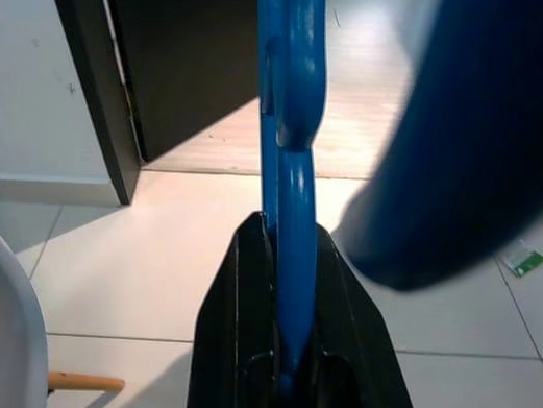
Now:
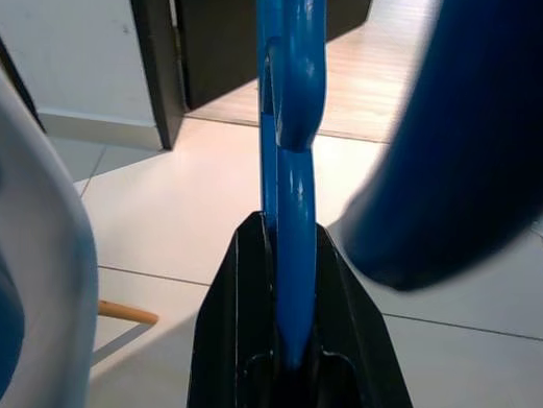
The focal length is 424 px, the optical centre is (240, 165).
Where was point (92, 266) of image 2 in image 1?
[43, 338]
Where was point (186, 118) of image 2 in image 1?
[142, 171]
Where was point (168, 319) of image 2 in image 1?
[136, 383]
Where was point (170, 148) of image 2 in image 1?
[128, 203]
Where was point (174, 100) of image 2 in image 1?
[128, 154]
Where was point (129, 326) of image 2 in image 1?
[94, 396]
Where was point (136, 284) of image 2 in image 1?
[99, 349]
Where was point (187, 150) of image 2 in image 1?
[146, 204]
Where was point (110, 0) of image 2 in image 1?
[55, 64]
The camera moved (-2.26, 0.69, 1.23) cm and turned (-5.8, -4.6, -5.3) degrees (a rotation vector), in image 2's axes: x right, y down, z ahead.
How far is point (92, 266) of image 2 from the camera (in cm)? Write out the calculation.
Match in image 1: (43, 338)
Lens distortion: small
With the camera's turn undone = (43, 338) rotated by (5.8, 4.6, 5.3) degrees = (76, 269)
Disparity in x = 76 - 92 = -16 px
Pixels from centre = 76 - 240 = -164 px
Depth = (focal length × move right - pixels from centre × move ahead) / disparity = (424 × (-2.26) - (-164) × 1.23) / (-16) = (-958.24 - (-201.72)) / (-16) = -756.52 / (-16) = 47.3 cm
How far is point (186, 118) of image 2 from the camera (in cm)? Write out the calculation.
Match in image 1: (142, 171)
Lens distortion: small
With the camera's turn undone = (142, 171) rotated by (5.8, 4.6, 5.3) degrees = (179, 121)
Disparity in x = 179 - 186 = -7 px, too small to triangulate
Estimated depth ≈ 123.3 cm
